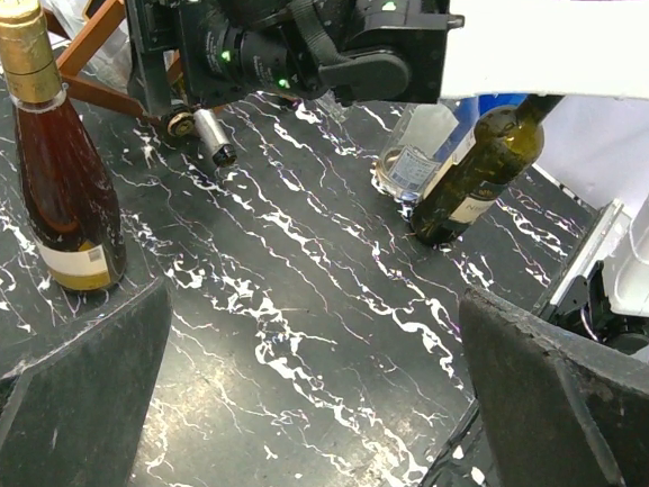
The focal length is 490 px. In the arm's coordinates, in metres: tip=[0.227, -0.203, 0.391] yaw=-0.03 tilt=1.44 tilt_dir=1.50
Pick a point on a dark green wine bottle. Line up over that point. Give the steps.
Dark green wine bottle: pixel (501, 156)
Where the gripper would land: (206, 452)
Offset right in the image: about 0.252 m
Offset up in the image: about 0.266 m
Image right, in the arm's axes = (cos(yaw), sin(yaw)) = (cos(-0.03), sin(-0.03)) = (1.000, -0.030)
Image up, in the arm's axes = (-sin(yaw), cos(yaw)) = (0.030, 1.000)
Move = offset right * image right + offset up * image up = 0.252 * (1.000, -0.030) + 0.266 * (0.030, 1.000) = (0.260, 0.258) m
Goal = tip + move = (0.227, -0.203) + (0.260, 0.258) = (0.487, 0.055) m
Length of the move = sqrt(0.260^2 + 0.258^2) = 0.366 m
Lined up to begin with (within 0.02 m)? 0.366 >= 0.02, so no
